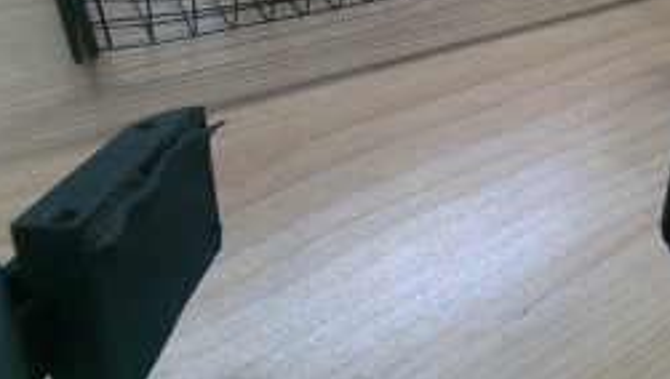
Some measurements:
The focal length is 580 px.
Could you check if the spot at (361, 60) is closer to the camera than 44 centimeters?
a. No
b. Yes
b

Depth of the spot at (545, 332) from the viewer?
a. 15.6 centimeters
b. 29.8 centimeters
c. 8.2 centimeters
a

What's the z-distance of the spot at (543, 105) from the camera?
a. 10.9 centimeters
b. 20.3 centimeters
b

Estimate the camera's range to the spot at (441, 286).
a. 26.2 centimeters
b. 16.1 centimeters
b

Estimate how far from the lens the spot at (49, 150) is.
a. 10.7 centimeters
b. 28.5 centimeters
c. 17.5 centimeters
c

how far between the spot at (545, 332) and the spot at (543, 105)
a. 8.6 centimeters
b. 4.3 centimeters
a

